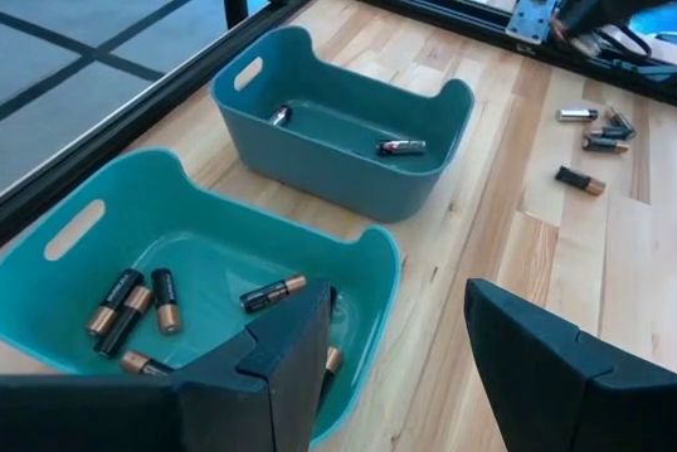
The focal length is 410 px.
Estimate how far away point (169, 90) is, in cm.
41.4
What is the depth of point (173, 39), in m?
1.931
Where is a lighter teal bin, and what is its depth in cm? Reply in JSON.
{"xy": [313, 154], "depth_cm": 31.6}
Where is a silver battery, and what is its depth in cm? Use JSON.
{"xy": [568, 113], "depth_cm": 48.2}
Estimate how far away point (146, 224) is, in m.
0.305
